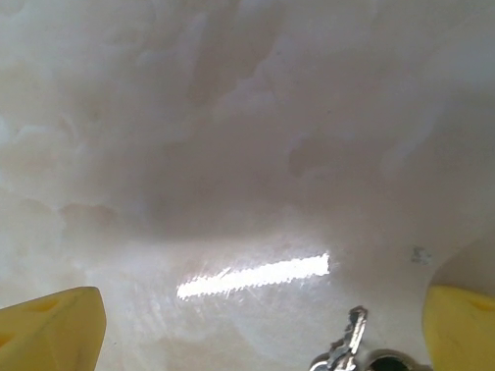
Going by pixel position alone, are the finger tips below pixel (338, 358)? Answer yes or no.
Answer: No.
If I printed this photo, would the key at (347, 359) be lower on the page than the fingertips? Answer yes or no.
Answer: Yes.
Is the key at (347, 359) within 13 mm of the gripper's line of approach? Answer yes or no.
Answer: No.
